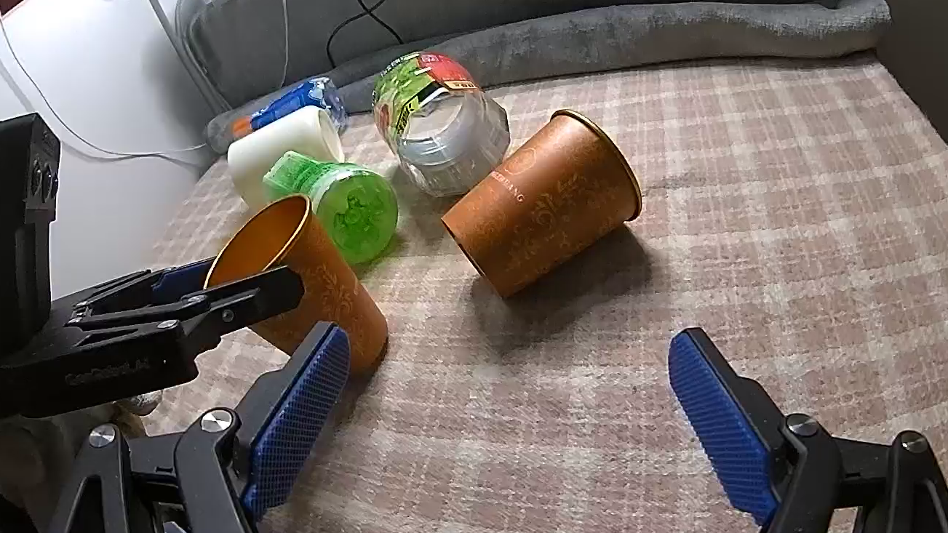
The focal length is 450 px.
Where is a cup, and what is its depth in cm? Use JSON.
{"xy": [568, 185], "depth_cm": 20.4}
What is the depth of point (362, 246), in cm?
28.3
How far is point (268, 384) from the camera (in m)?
0.082
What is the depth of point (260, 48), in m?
0.503
